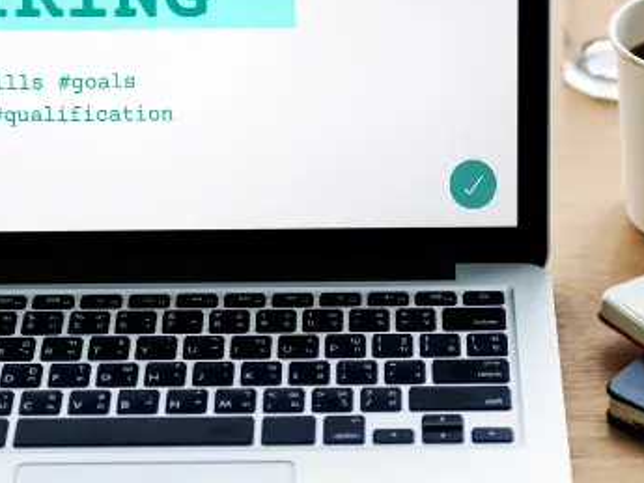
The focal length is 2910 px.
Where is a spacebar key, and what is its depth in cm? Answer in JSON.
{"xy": [135, 431], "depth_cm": 114.1}
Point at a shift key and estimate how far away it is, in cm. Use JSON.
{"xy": [460, 398], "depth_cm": 115.2}
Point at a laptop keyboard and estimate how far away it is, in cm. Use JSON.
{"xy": [167, 368], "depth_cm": 117.0}
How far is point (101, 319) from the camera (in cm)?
119.9
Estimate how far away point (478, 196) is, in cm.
122.3
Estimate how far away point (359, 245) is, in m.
1.224
